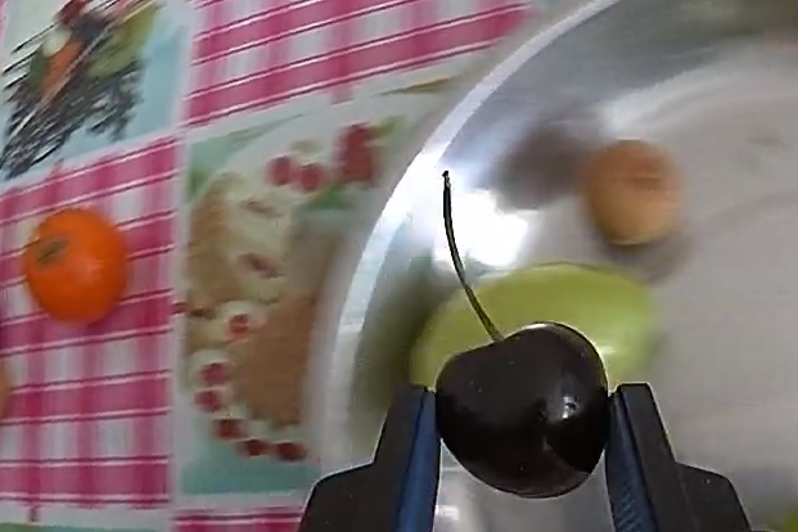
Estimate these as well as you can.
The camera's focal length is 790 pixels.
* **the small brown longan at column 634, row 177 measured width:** 23 millimetres
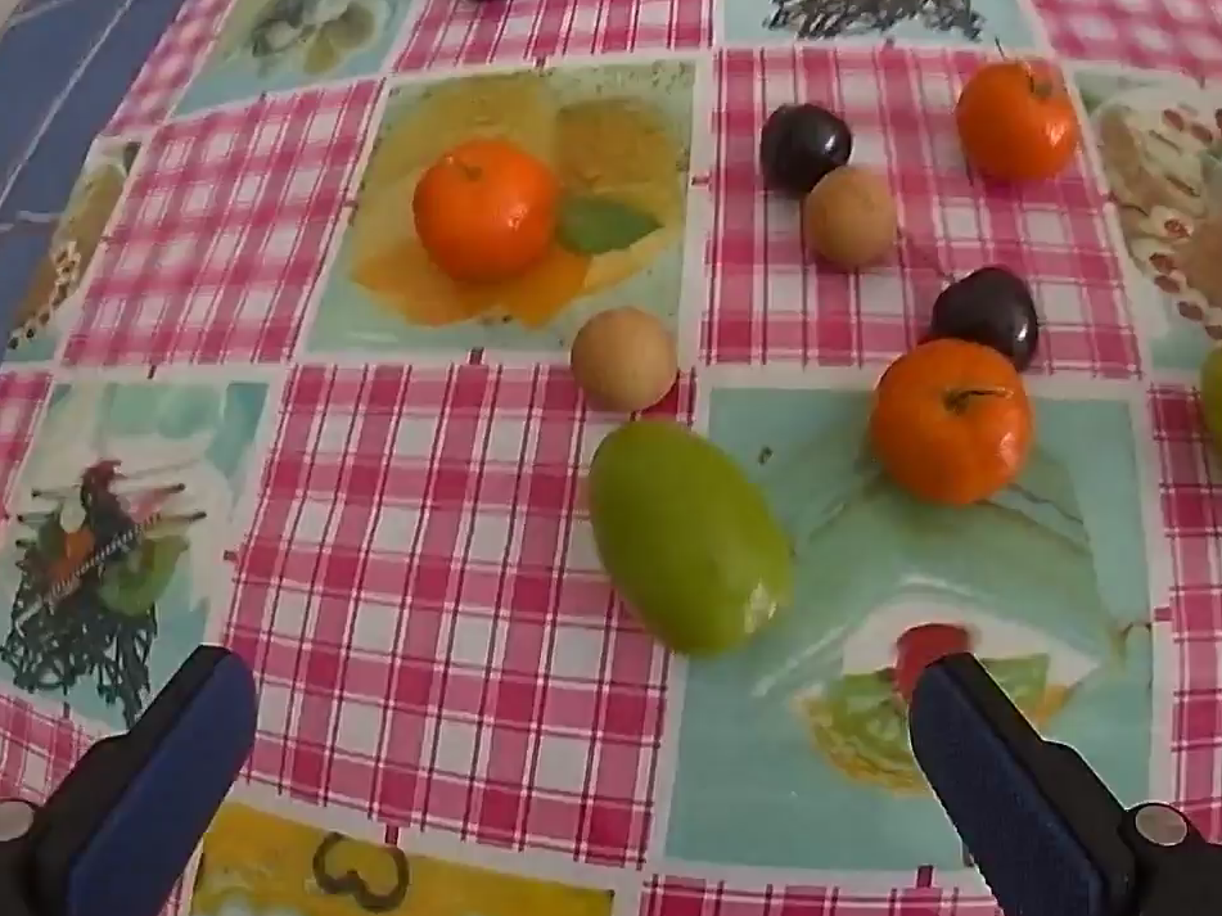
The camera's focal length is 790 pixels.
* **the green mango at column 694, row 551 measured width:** 35 millimetres
